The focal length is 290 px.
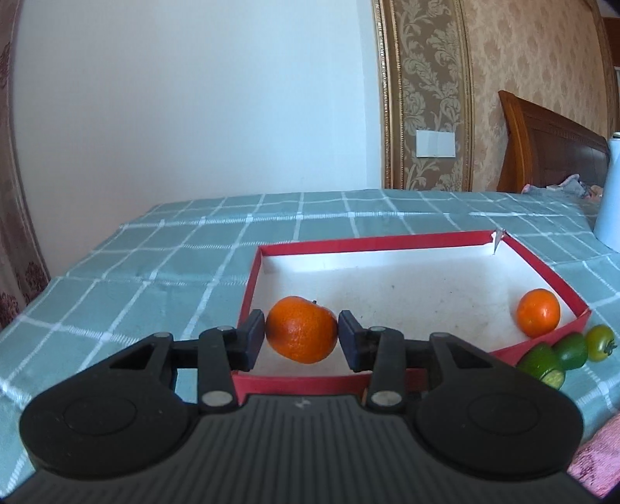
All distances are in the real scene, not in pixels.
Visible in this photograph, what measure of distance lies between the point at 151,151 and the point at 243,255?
22.73 inches

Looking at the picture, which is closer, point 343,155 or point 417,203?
point 417,203

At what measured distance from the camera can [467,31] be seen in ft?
2.335

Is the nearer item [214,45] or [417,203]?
[417,203]

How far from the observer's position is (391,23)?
2.144ft

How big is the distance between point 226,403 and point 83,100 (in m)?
0.964

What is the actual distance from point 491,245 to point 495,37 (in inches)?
45.57

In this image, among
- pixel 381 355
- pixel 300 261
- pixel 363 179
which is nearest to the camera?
pixel 381 355

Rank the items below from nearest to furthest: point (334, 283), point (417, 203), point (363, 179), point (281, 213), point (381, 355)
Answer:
1. point (381, 355)
2. point (334, 283)
3. point (281, 213)
4. point (417, 203)
5. point (363, 179)

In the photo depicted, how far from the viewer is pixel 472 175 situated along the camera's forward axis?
93.1 cm

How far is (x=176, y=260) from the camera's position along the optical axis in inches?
14.69

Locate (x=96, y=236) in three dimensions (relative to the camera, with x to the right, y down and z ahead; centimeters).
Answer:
(-66.4, -3.0, 76.2)

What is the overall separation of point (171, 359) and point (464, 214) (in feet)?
1.763

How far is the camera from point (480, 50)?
0.795 meters

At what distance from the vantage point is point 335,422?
53 mm

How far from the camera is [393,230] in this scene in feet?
1.418

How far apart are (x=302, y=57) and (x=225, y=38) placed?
23.5cm

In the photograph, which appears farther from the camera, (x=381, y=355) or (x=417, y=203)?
(x=417, y=203)

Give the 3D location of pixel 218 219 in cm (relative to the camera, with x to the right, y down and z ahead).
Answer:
(-15.3, -4.7, 51.1)

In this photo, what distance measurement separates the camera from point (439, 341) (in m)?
0.087

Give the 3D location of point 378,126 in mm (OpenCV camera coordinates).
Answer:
(226, -353, 792)

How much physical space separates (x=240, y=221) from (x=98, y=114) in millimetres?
621

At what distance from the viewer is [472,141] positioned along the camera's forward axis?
88.1 cm
